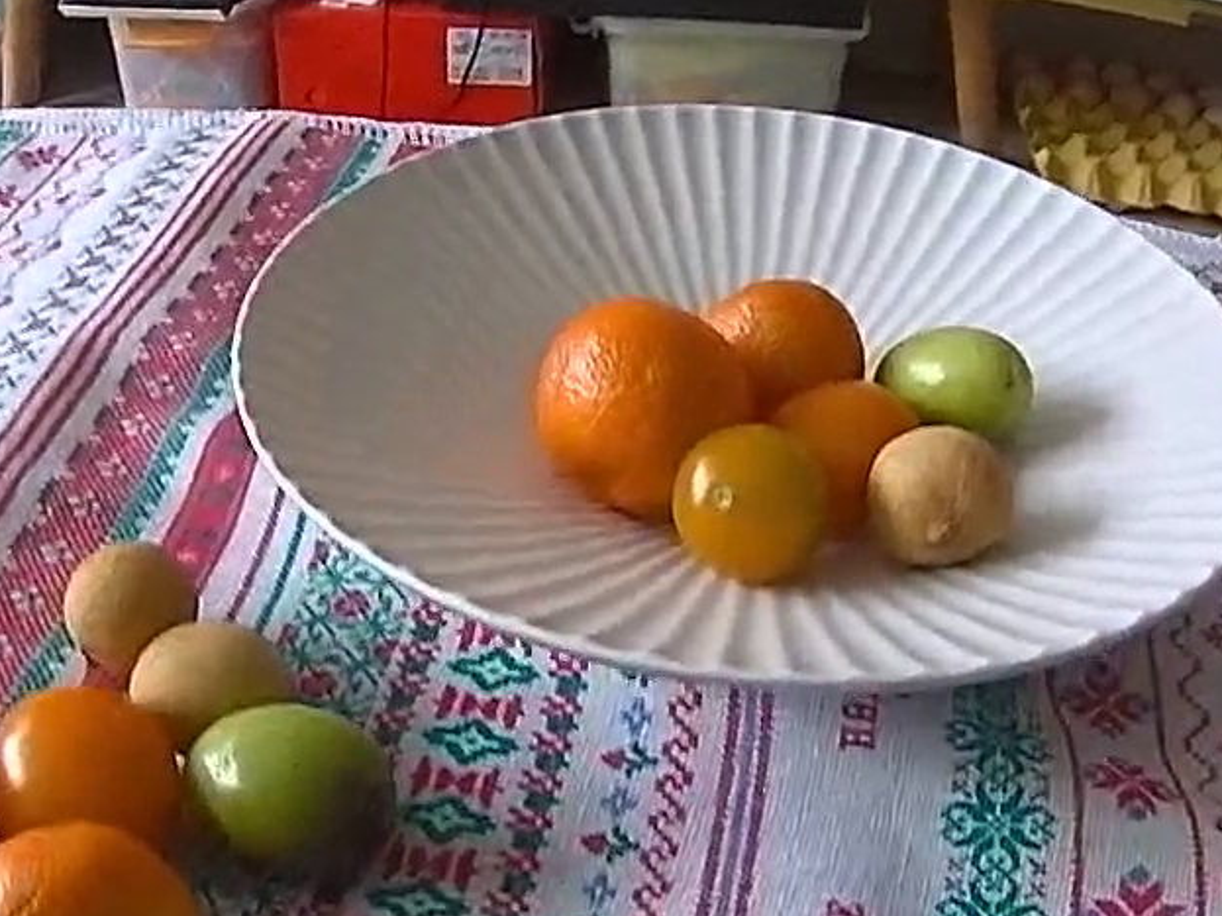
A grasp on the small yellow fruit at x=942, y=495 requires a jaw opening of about 2.7 cm.
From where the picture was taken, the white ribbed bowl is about 31.2 cm away.
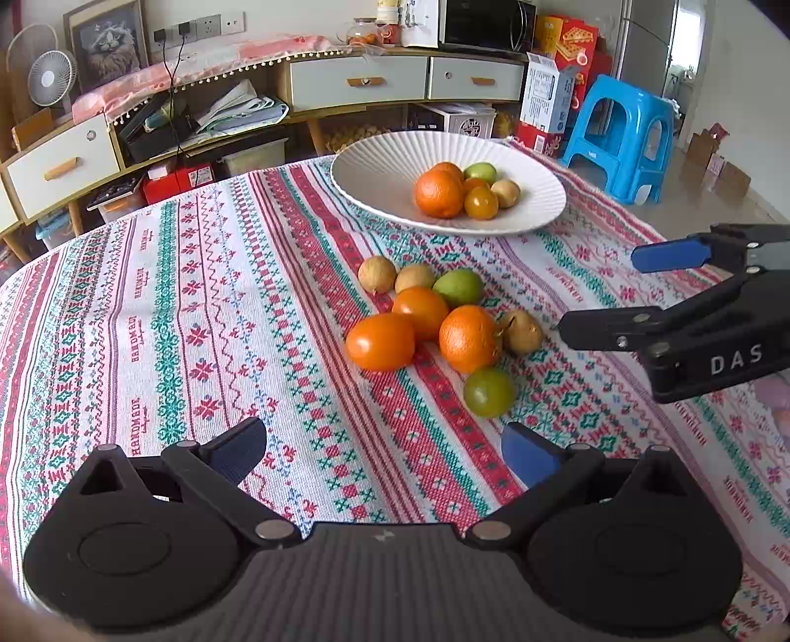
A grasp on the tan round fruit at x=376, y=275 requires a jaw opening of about 2.4 cm.
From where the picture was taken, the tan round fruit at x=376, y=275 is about 23.8 cm away.
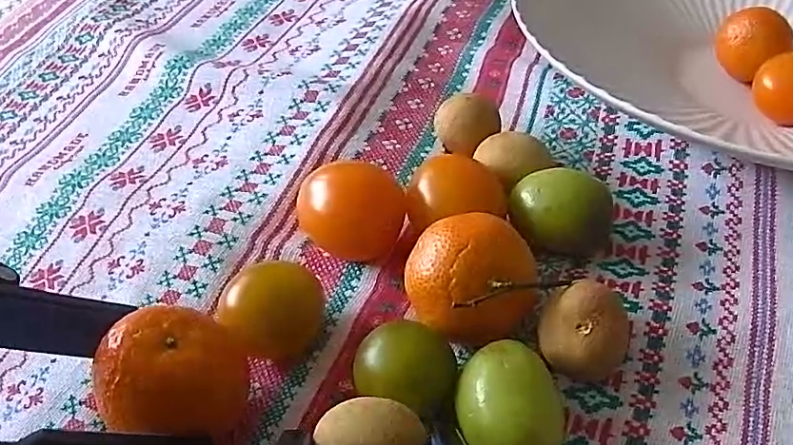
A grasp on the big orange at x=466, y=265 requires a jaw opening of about 3.7 cm.
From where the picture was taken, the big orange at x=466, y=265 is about 18.9 cm away.
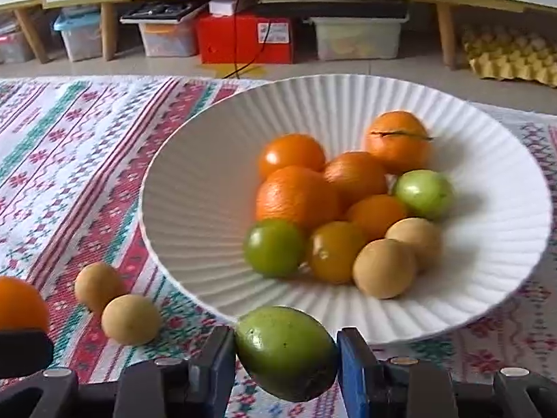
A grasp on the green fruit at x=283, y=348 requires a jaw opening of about 3.0 cm.
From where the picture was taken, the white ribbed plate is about 27.8 cm away.
